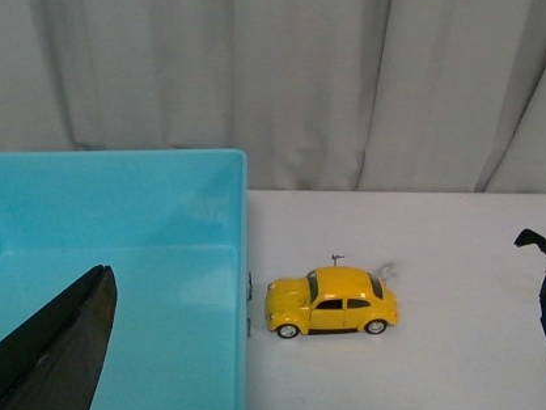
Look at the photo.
Which way, left or right, should the toy be dragged across the image to reach the turquoise bin at pixel x=13, y=224? Format: JSON
=> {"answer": "left"}
Should the turquoise bin at pixel x=13, y=224 go down or up in the frame in order to reach the toy? Format: JSON
=> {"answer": "down"}
In the robot's view, is the toy wider than 2 centimeters? Format: JSON
=> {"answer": true}
